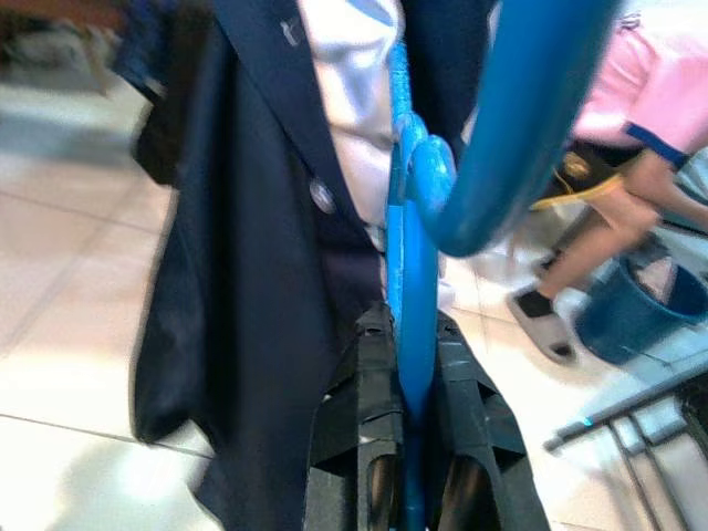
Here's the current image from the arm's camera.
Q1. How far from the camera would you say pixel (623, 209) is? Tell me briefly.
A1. Somewhere near 100.3 cm.

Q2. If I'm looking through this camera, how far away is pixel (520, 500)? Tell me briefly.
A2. Estimated at 6.1 cm.

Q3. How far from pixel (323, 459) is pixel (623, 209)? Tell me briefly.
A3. 112.9 cm

